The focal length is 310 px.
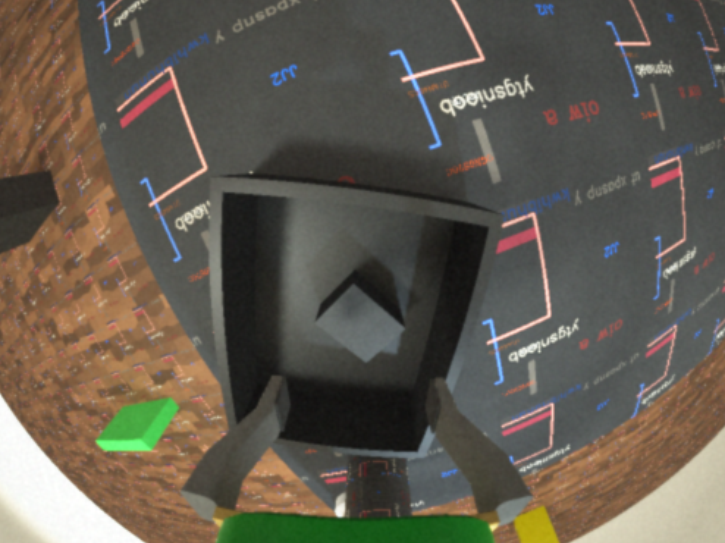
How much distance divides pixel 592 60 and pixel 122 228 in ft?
4.242

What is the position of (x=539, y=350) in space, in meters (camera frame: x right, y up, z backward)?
(0.172, -0.077, -0.256)

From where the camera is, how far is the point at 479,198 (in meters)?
0.212

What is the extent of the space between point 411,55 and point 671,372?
1.831ft

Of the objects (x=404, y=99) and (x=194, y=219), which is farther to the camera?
(x=194, y=219)

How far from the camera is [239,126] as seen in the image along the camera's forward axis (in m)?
0.195

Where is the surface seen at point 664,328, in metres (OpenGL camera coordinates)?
(0.394, -0.074, -0.254)

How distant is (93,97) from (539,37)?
0.401 m

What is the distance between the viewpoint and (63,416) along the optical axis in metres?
1.311

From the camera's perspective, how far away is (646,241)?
219 millimetres

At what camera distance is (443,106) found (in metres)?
0.190

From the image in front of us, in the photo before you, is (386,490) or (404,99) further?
(386,490)

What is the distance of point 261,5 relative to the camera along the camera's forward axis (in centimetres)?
16.1

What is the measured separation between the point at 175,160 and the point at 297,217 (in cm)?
11.5

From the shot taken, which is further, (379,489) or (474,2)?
(379,489)

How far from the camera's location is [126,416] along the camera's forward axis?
1.066m

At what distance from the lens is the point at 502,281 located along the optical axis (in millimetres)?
233

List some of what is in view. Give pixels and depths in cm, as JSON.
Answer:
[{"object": "can", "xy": [377, 487], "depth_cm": 23.3}, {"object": "bin", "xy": [304, 266], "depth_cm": 22.6}, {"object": "block", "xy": [360, 317], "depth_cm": 20.7}]
